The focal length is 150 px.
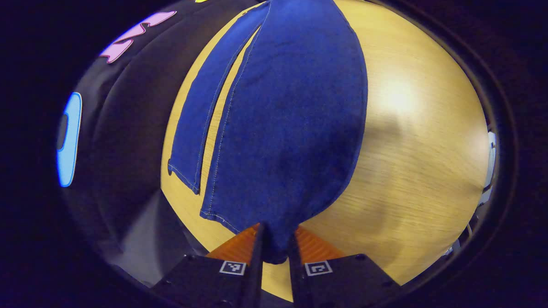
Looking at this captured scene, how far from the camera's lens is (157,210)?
357 millimetres

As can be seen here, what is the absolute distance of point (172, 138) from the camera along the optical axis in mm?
333

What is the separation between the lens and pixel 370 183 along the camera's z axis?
98 mm

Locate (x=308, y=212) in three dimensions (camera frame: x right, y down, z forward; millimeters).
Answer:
(31, 59, 118)

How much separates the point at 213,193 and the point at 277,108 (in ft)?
0.530

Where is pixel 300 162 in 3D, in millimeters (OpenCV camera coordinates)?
(24, 8, 130)

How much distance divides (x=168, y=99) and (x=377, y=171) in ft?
1.794

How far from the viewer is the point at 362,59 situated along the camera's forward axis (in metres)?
0.097

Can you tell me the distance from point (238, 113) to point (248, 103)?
0.020 metres

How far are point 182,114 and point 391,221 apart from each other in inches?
17.18

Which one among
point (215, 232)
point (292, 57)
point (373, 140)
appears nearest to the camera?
point (373, 140)

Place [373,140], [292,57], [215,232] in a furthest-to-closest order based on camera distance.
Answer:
[215,232], [292,57], [373,140]

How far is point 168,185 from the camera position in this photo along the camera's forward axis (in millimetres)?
344

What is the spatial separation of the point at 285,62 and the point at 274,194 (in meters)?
0.175

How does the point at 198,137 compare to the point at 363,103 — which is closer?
the point at 363,103

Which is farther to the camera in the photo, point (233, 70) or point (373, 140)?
point (233, 70)

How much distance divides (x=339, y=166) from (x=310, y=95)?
8.2 cm

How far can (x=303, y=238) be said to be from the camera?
93mm

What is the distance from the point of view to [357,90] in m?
0.105

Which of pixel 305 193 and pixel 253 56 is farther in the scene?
pixel 253 56

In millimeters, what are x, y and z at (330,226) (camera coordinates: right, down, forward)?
(51, 75, 111)

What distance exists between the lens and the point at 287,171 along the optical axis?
13.6 cm

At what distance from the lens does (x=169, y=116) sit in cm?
38.7
